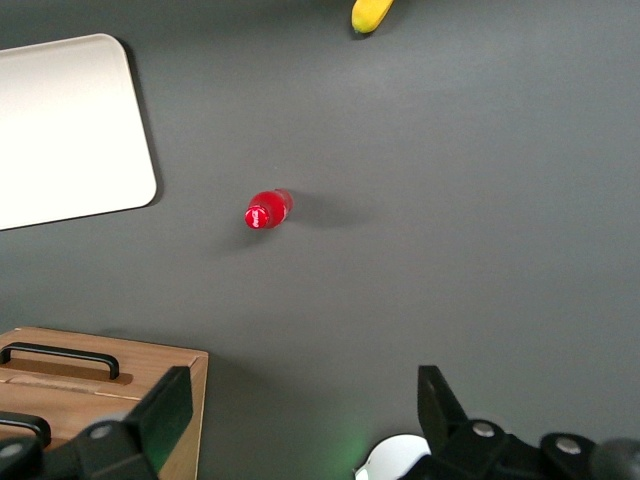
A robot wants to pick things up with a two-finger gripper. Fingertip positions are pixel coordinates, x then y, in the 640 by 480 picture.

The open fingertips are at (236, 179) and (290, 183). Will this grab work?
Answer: No

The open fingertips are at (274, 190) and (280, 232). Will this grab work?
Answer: No

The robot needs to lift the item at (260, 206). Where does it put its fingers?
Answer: [[235, 210], [288, 214]]

